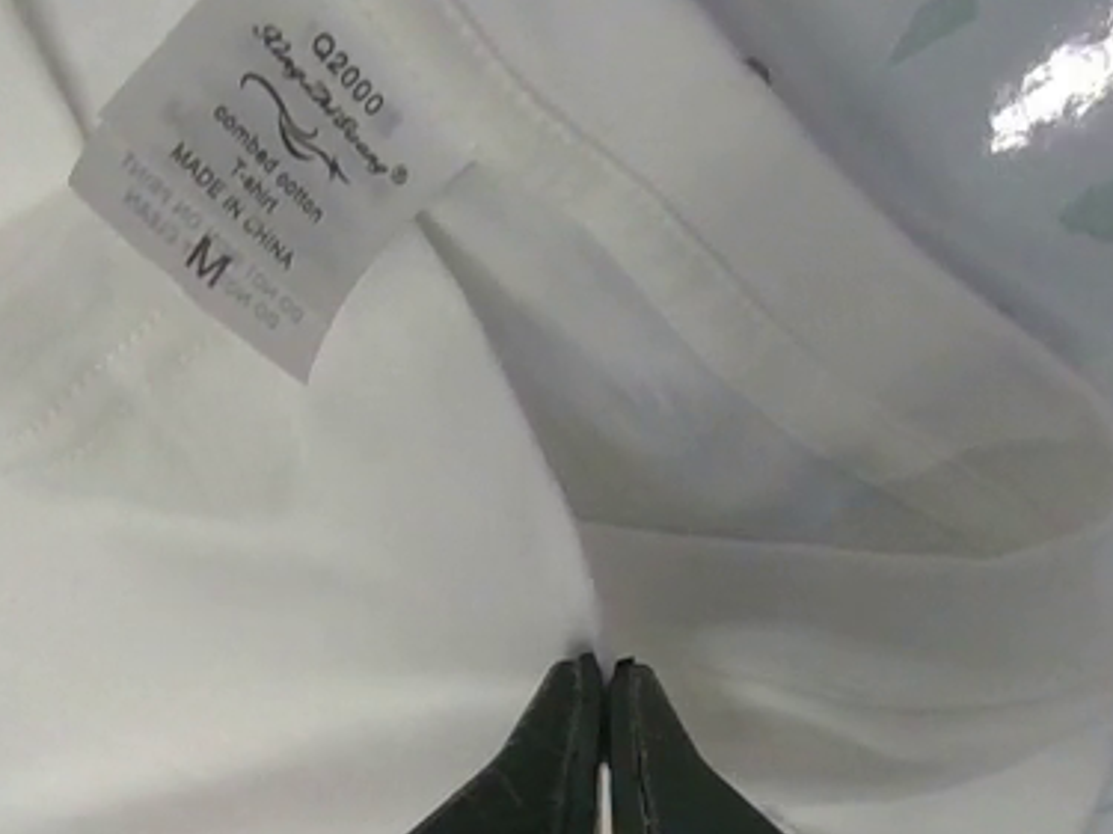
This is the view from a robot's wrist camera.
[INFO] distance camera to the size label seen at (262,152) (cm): 12.8
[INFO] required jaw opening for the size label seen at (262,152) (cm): 3.1
